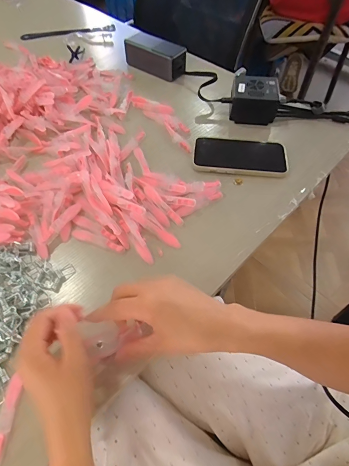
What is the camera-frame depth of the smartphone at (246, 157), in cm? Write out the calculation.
Edge pixels: (193, 153), (287, 161)
Physical span across the view ~ 14.9 cm
Apparent span = sqrt((287 - 193)**2 + (161 - 153)**2) = 94 px
Focal length ~ 300 px
Depth = focal length * physical span / apparent span = 300 * 14.9 / 94 = 47.6 cm
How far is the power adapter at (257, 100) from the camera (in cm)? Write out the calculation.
Edge pixels: (242, 68), (242, 123)
Physical span across the view ~ 9.7 cm
Apparent span = 123 - 68 = 55 px
Depth = focal length * physical span / apparent span = 300 * 9.7 / 55 = 52.9 cm
